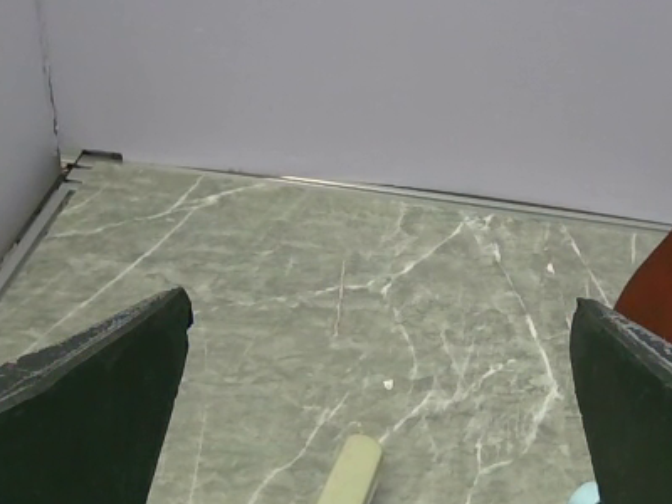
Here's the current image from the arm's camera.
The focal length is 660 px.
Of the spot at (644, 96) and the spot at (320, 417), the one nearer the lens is the spot at (320, 417).
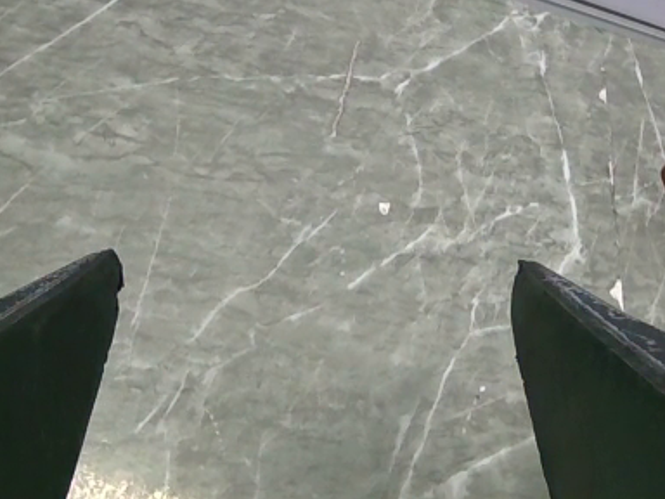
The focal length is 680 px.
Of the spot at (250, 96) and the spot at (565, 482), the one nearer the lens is the spot at (565, 482).
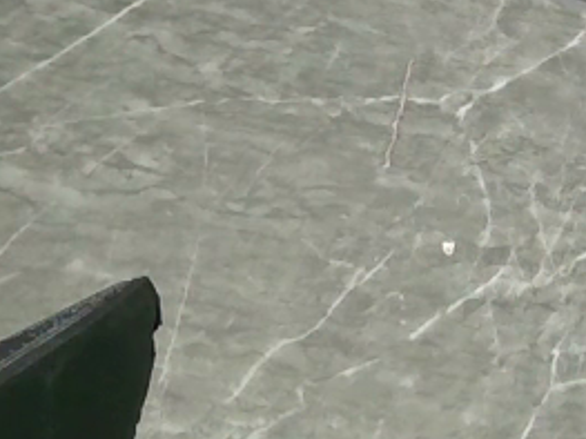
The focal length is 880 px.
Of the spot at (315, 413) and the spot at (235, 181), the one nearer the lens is the spot at (315, 413).
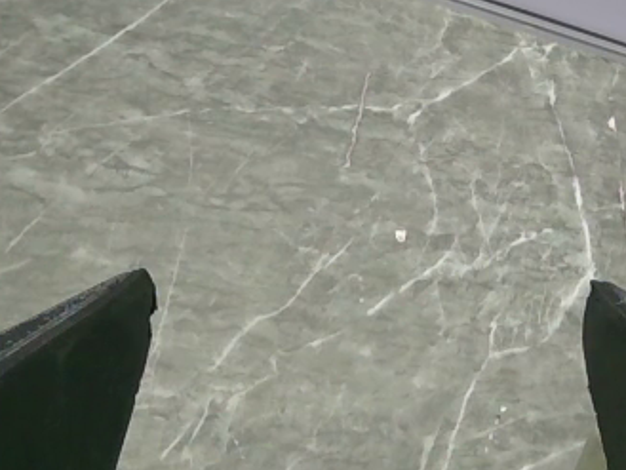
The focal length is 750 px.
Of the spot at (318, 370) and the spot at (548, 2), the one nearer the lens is the spot at (318, 370).
